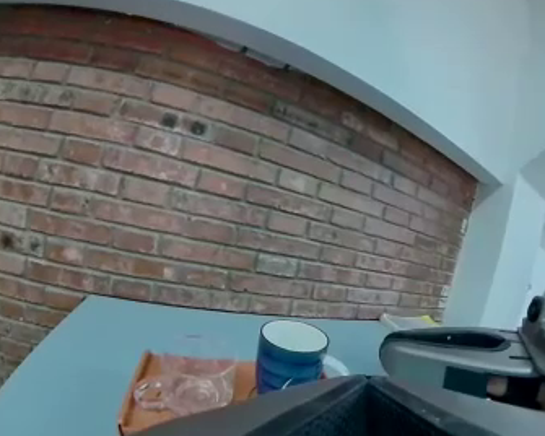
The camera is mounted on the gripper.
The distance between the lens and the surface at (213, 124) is sixty-three centimetres.
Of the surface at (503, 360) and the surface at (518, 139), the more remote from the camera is the surface at (518, 139).
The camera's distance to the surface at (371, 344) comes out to fifty-six centimetres.
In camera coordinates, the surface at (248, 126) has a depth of sixty-five centimetres.
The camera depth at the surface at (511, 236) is sixty-six centimetres.
